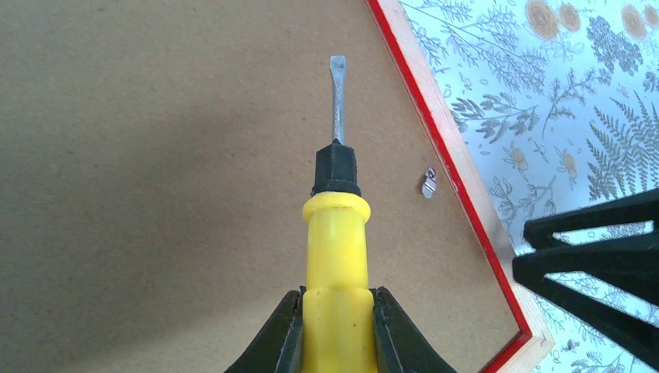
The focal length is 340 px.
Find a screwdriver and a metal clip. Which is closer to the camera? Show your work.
Screwdriver: at (337, 298), depth ≈ 7.8 cm
Metal clip: at (429, 188), depth ≈ 20.4 cm
Comparison: 7.8 < 20.4
Closer: screwdriver
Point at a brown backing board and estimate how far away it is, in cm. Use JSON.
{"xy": [165, 104], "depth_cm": 15.6}
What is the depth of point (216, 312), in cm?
14.8
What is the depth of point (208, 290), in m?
0.15
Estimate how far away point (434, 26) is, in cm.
24.4
